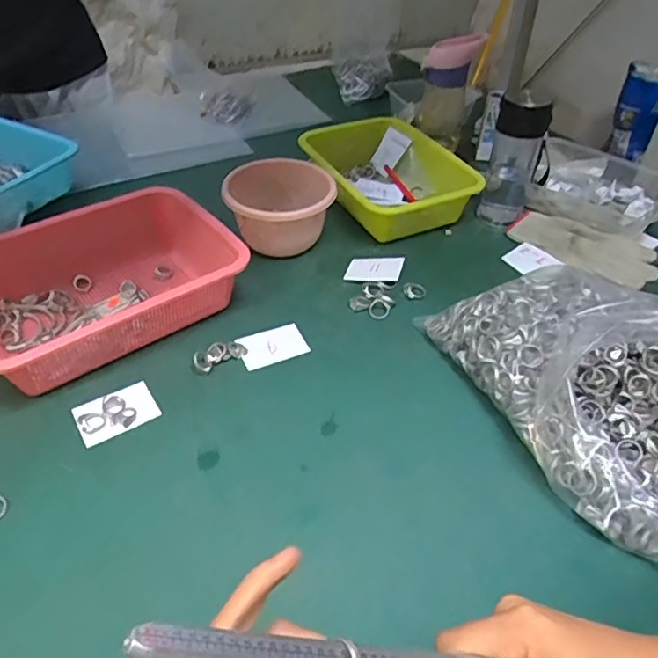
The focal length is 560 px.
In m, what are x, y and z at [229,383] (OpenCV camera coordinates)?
(-0.108, 0.058, 0.601)

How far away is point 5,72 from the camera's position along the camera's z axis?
1.075 meters

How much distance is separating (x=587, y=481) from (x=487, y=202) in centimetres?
52.8

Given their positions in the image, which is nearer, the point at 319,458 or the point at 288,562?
the point at 288,562

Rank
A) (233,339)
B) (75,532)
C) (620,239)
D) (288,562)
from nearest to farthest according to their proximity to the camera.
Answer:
(288,562)
(75,532)
(233,339)
(620,239)

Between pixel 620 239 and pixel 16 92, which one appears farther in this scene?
pixel 16 92

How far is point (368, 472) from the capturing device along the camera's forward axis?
52.7 centimetres

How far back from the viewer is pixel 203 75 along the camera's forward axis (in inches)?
45.98

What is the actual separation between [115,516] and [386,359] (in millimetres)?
323

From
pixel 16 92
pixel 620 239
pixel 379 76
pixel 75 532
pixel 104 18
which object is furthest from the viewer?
pixel 104 18

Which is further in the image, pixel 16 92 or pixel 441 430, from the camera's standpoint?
pixel 16 92

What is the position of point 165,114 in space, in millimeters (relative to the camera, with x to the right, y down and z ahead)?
(-347, -455, 1181)

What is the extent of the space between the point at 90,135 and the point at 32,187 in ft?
0.894

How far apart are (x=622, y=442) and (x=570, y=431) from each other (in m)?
0.073

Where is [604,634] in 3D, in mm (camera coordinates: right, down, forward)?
(128, 142, 258)

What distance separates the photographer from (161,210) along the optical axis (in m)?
0.764

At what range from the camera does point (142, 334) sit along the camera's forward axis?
64.6 cm

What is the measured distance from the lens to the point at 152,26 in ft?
6.050

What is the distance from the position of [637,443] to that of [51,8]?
1.233 meters

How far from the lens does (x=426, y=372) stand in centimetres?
62.4

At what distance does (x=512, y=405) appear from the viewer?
0.542 metres

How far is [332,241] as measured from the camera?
836 millimetres

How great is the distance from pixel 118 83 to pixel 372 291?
157.7 centimetres
